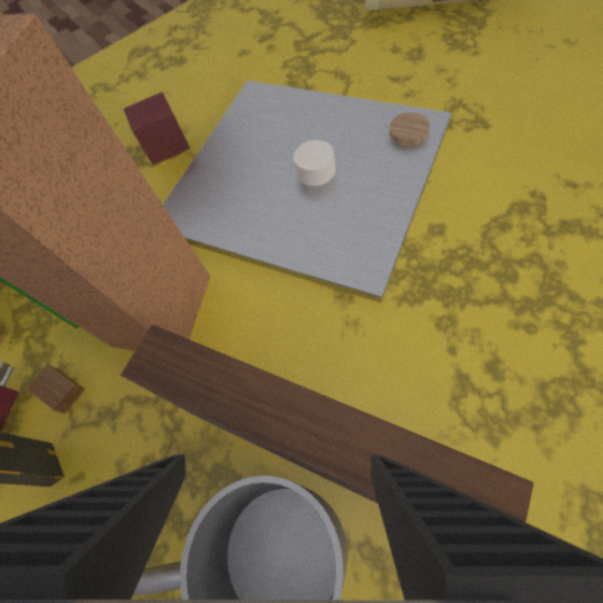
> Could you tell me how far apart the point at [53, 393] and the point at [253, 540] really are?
about 176 millimeters
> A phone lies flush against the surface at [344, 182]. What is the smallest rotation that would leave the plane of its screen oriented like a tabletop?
about 0 deg
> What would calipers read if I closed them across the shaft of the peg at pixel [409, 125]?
about 35 millimeters
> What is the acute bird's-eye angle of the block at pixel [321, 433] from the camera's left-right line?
about 24 deg
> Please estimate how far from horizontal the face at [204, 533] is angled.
about 90 deg
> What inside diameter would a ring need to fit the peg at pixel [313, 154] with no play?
about 34 millimeters
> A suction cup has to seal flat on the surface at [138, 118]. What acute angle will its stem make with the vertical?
about 0 deg
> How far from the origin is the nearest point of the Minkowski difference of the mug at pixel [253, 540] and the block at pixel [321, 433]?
about 9 millimeters
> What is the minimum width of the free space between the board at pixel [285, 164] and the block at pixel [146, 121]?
about 18 millimeters
